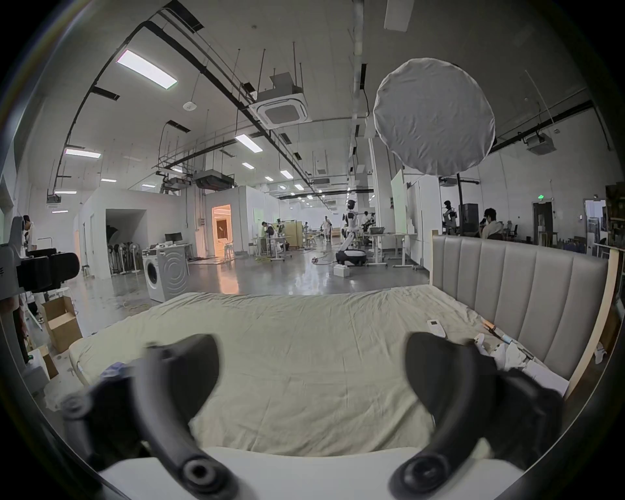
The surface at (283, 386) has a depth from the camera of 0.44 meters.
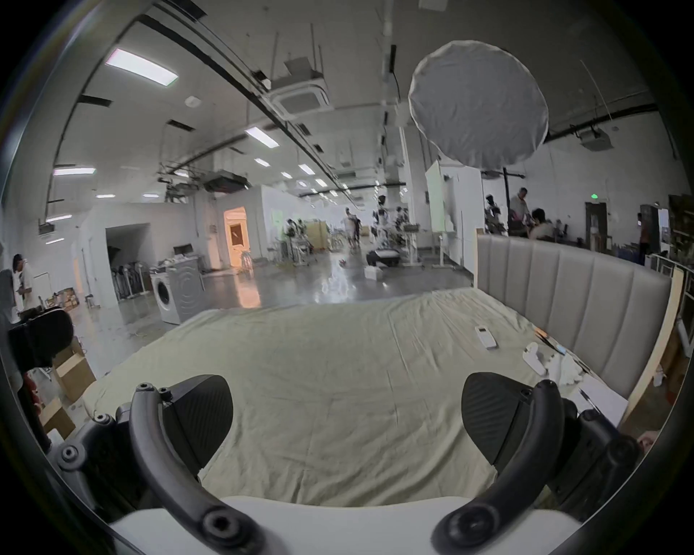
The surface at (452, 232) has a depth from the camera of 3.73 meters.
